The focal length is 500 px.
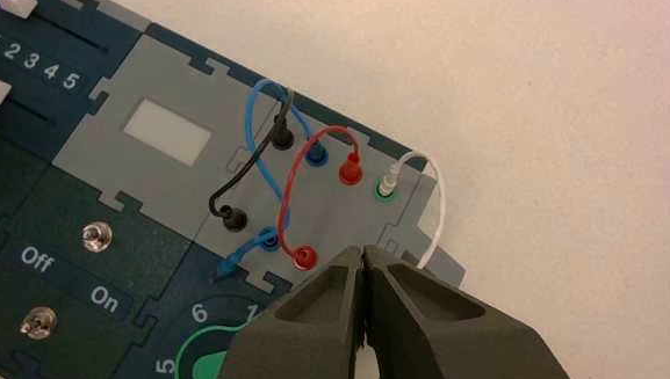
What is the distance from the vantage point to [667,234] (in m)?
0.370

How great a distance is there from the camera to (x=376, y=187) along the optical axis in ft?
0.959

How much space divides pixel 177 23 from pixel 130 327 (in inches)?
10.09

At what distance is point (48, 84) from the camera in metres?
0.300

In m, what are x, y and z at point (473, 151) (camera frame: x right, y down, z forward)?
(0.108, -0.030, 0.385)

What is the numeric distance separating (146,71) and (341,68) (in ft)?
0.517

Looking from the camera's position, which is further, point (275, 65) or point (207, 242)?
point (275, 65)

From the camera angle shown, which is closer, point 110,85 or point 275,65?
point 110,85

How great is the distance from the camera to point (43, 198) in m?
0.283

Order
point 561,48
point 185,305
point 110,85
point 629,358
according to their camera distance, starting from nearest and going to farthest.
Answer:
1. point 185,305
2. point 110,85
3. point 629,358
4. point 561,48

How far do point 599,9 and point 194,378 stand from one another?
0.425 metres

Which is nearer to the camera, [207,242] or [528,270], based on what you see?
[207,242]

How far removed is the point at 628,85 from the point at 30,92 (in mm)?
440

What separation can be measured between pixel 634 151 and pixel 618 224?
2.47 inches

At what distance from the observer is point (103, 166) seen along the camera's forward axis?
0.290 m

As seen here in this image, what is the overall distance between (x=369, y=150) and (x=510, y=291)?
156mm

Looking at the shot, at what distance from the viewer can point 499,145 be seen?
38.6 centimetres

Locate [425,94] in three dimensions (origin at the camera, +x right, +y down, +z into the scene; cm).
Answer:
(7.3, -7.7, 39.6)

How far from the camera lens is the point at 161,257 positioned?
27.8cm

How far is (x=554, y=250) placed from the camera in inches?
14.38

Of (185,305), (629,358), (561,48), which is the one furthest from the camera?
(561,48)

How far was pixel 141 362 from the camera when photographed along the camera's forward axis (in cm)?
26.5

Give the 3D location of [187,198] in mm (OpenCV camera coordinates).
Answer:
(-85, 5, 287)
